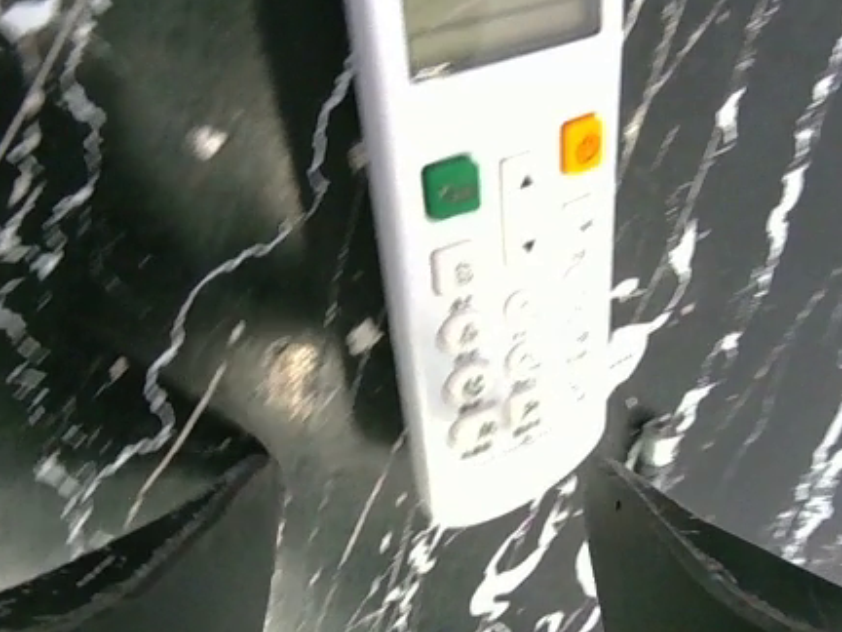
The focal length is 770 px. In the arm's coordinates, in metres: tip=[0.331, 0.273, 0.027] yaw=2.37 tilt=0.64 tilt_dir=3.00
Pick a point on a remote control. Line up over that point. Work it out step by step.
Remote control: at (486, 8)
Where the gripper would land: (408, 464)
Gap right in the image ~ 0.013 m
Gap up in the image ~ 0.083 m
Image right, in the arm's axes = (cos(yaw), sin(yaw)) = (cos(2.37), sin(2.37)) = (-0.717, 0.697)
Image up, in the arm's axes = (-sin(yaw), cos(yaw)) = (-0.697, -0.717)
Move = gap right * image right + gap up * image up = 0.013 * (-0.717, 0.697) + 0.083 * (-0.697, -0.717) = (-0.067, -0.050) m
Goal = tip + move = (0.331, 0.273) + (-0.067, -0.050) = (0.264, 0.223) m
Length of the move = sqrt((-0.067)**2 + (-0.050)**2) = 0.084 m
Lined up already (within 0.02 m)? 0.084 >= 0.02, so no
